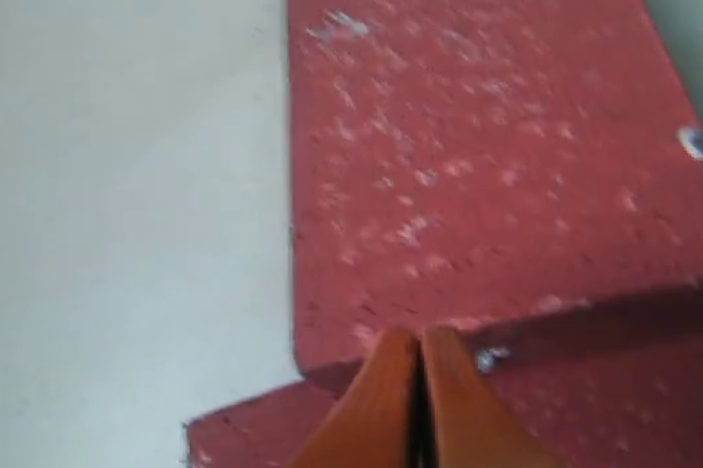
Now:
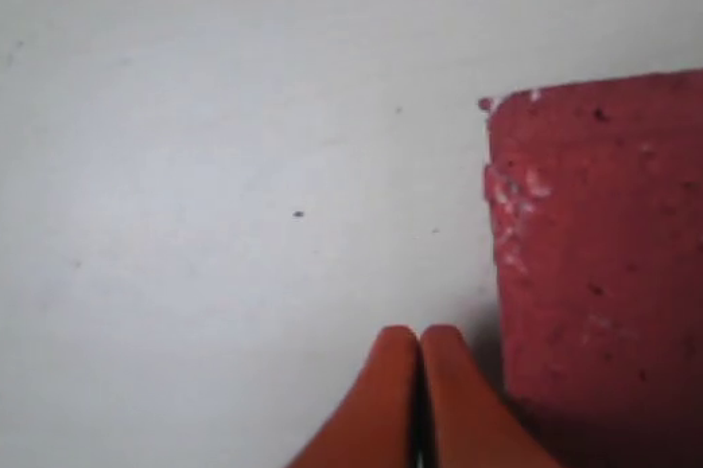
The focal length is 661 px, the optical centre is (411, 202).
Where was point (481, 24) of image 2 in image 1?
[282, 347]
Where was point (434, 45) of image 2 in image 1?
[260, 362]
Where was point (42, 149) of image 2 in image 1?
[64, 461]
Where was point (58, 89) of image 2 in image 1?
[71, 425]
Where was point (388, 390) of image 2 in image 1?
on the gripper
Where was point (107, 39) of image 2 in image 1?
[95, 393]
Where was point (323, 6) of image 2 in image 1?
[203, 353]
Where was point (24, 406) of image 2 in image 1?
out of view
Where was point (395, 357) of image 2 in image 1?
on the gripper
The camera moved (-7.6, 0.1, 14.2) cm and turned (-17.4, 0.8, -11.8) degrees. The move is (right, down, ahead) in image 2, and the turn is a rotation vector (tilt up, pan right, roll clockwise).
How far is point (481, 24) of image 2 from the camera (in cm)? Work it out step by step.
Match in image 1: (282, 347)
Lens distortion: small
Without the rotation = (282, 347) rotated by (17.4, -0.8, 11.8) degrees = (268, 115)
Shift in x = 268 − 481 = -213 px
Pixels from centre = 268 − 411 = -143 px
Depth = (focal length × move right − pixels from centre × move ahead) / shift = (661 × (-7.6) − (-143) × 14.2) / (-213) = (-5023.6 − (-2030.6)) / (-213) = -2993 / (-213) = 14.1 cm
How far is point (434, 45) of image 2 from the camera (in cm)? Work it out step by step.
Match in image 1: (260, 362)
Lens distortion: small
Without the rotation = (260, 362) rotated by (17.4, -0.8, 11.8) degrees = (245, 125)
Shift in x = 245 − 434 = -189 px
Pixels from centre = 245 − 411 = -166 px
Depth = (focal length × move right − pixels from centre × move ahead) / shift = (661 × (-7.6) − (-166) × 14.2) / (-189) = (-5023.6 − (-2357.2)) / (-189) = -2666.4 / (-189) = 14.1 cm
